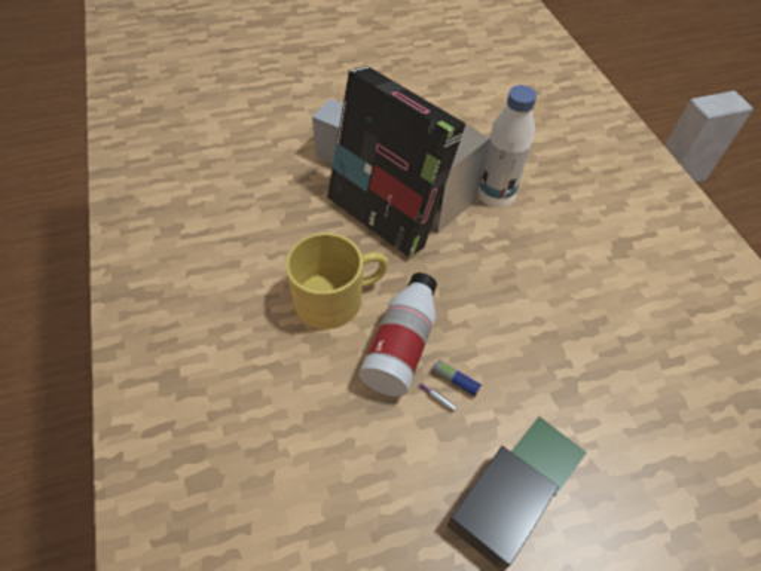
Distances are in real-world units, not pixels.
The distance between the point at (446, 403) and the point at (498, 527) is 5.0 inches.
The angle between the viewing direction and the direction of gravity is 35°.
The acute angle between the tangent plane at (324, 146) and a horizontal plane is 90°.
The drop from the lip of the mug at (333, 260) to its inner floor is 2.6 inches.
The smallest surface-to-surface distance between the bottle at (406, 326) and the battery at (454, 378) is 0.7 inches.
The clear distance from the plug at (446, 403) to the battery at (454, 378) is 0.6 inches.
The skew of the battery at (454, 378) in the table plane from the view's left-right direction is 34°.
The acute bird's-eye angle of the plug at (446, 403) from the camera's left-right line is 39°.
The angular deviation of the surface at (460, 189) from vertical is 0°.
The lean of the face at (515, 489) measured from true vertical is 90°.
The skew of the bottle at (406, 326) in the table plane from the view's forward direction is 19°.
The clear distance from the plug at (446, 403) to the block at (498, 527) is 2.2 inches.
